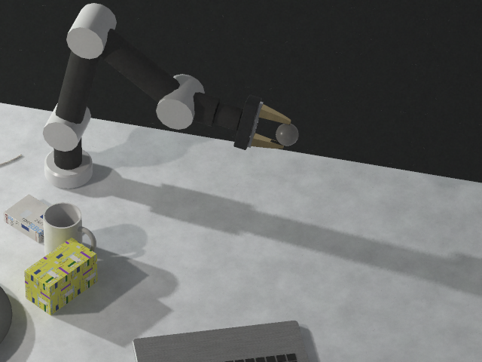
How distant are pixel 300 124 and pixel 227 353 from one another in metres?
1.783

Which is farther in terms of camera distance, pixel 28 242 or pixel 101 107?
pixel 101 107

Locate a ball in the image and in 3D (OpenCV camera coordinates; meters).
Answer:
[287, 134], at (0.086, -0.086, 3.777)

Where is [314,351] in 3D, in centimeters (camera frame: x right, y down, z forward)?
(13.4, 30.9, 368.3)

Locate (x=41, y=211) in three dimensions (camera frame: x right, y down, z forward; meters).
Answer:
(-0.386, 0.059, 3.901)

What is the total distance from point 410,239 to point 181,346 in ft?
1.759

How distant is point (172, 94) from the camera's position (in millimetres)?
3773

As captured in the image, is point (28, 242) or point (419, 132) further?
point (419, 132)

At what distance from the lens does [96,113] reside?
5373 millimetres

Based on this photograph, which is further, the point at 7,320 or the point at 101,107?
the point at 101,107

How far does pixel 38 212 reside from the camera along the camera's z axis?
12.793 ft

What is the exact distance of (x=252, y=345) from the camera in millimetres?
3673

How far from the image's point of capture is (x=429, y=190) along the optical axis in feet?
13.190

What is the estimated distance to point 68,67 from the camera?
381.7cm

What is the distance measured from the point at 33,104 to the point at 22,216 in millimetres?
1533

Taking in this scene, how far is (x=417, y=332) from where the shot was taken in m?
3.725

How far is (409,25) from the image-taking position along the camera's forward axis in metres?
5.706

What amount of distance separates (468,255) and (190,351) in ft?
1.965
